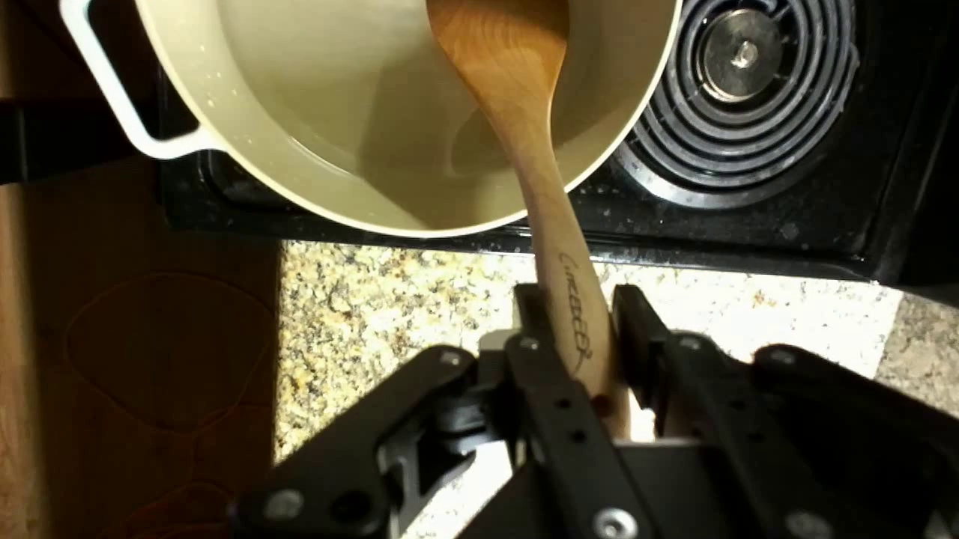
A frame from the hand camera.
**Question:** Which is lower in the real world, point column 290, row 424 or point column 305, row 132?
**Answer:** point column 290, row 424

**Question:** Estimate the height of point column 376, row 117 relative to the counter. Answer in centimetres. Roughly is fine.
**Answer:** 7

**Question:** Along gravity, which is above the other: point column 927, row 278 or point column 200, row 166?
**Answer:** point column 927, row 278

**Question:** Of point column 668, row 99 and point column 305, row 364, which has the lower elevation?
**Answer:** point column 305, row 364

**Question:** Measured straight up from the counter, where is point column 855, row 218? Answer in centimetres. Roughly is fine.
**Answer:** 5

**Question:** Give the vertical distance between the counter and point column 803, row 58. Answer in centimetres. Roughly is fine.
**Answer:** 6

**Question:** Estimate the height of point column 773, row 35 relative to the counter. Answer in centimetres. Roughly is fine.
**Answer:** 6

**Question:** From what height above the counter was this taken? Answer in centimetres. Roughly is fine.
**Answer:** 44

